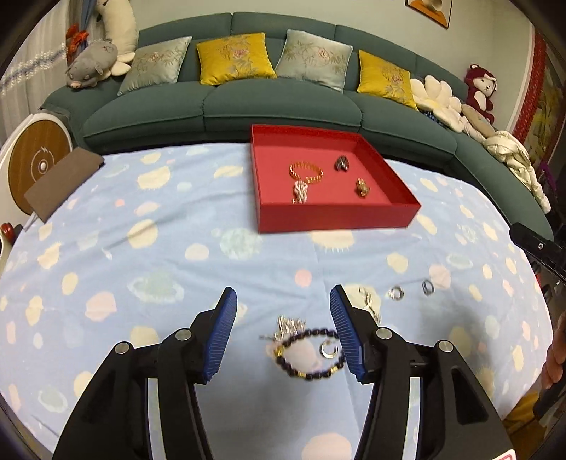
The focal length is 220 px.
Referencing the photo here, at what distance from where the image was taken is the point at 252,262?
0.25 meters

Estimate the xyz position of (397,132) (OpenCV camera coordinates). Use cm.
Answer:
(55.4, -51.5, 87.7)

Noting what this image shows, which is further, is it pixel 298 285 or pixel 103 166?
pixel 103 166

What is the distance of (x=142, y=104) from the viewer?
2.348 feet

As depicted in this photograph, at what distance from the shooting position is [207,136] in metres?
0.88

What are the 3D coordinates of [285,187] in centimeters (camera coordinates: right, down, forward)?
(0.2, -8.0, 34.2)

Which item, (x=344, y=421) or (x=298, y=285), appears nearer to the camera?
(x=344, y=421)

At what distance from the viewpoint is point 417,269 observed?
0.27 m

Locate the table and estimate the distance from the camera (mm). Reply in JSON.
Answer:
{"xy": [177, 248], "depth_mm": 244}

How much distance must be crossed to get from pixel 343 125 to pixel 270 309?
2.986ft

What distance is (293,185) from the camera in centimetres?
34.7

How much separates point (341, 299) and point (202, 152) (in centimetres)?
39.6

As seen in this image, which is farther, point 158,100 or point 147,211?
point 158,100

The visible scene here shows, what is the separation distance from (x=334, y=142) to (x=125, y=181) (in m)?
0.43

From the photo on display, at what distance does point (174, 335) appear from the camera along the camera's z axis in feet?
0.24

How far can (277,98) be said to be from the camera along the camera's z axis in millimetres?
802

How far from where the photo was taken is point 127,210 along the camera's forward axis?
0.894 ft

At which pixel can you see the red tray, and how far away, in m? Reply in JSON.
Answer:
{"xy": [336, 218], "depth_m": 0.272}

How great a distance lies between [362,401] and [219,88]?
3.785 feet
